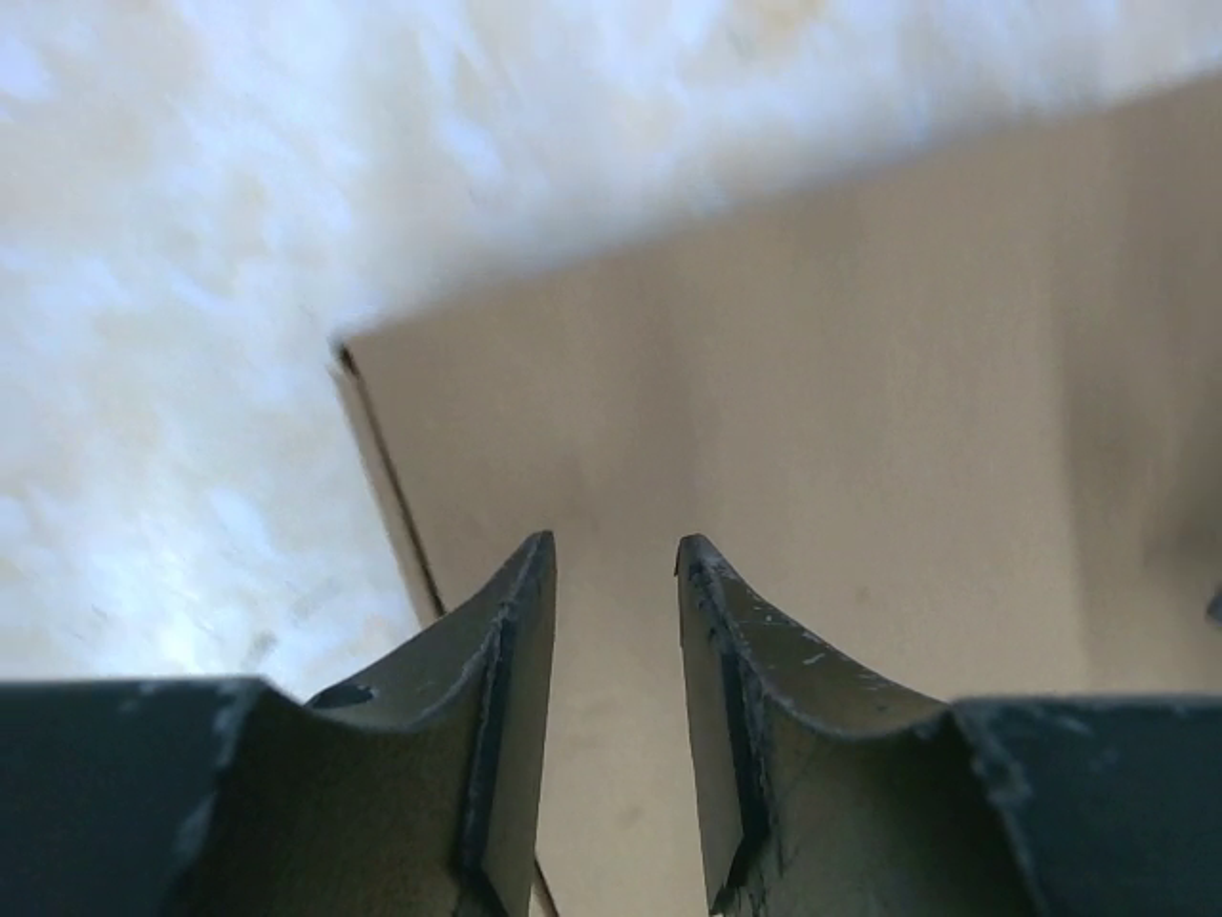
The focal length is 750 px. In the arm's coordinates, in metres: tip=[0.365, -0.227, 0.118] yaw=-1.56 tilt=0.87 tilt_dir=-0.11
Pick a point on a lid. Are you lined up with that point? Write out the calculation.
Lid: pixel (860, 478)
Going straight down, the gripper lands at: (600, 531)
Offset right in the image ≈ 0.074 m
Offset up in the image ≈ 0.014 m
Image right, in the arm's axes = (cos(yaw), sin(yaw)) = (cos(-1.56), sin(-1.56)) = (0.011, -1.000)
Image up, in the arm's axes = (-sin(yaw), cos(yaw)) = (1.000, 0.011)
Move = offset right × image right + offset up × image up = 0.074 × (0.011, -1.000) + 0.014 × (1.000, 0.011) = (0.015, -0.074) m
Goal = tip + move = (0.365, -0.227) + (0.015, -0.074) = (0.380, -0.301) m
Length of the move = √(0.015² + (-0.074)²) = 0.076 m
Lined up (within 0.02 m)? 0.076 ≥ 0.02, so no
